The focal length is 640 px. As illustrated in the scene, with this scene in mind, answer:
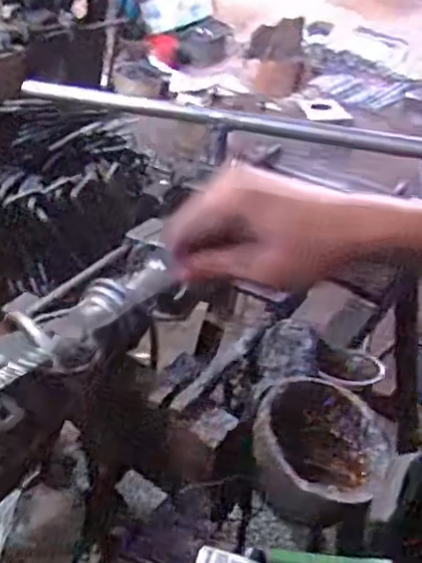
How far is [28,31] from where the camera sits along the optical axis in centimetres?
168.2

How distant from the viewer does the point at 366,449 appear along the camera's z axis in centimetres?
62.0

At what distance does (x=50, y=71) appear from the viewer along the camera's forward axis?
5.771ft

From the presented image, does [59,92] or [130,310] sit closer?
[130,310]

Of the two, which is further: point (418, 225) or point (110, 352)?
point (110, 352)

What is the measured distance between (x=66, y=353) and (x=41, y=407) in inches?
2.10

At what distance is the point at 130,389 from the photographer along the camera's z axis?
0.610 m

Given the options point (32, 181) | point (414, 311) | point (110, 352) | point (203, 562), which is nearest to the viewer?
point (203, 562)

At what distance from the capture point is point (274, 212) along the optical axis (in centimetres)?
37.9

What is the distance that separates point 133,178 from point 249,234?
1.565 metres

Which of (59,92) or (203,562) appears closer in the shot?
(203,562)

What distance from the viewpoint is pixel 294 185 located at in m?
0.396

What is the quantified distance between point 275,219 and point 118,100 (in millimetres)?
383

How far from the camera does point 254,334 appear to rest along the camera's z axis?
66.4cm

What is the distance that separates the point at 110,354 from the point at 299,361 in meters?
0.197

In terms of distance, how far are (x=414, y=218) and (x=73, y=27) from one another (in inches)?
64.88

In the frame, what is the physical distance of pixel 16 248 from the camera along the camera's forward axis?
1.709 m

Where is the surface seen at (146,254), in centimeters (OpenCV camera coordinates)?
(-7.0, -3.0, 67.9)

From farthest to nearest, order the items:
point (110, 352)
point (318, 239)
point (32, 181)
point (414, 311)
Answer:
point (32, 181)
point (414, 311)
point (110, 352)
point (318, 239)

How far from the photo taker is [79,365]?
595mm

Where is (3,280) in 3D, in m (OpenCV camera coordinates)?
(-0.572, -0.005, 1.719)

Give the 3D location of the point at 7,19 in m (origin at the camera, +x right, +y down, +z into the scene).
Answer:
(-0.568, -0.730, 1.713)

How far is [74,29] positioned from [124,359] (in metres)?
1.467
